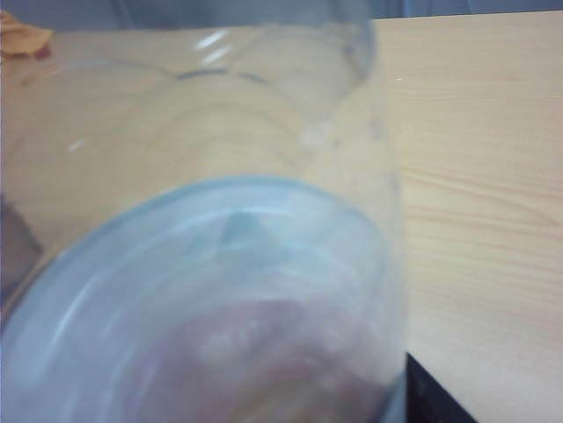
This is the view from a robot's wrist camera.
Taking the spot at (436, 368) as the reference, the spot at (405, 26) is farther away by 33 cm.
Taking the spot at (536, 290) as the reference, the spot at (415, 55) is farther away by 24 cm.
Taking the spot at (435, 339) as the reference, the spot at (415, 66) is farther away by 23 cm.
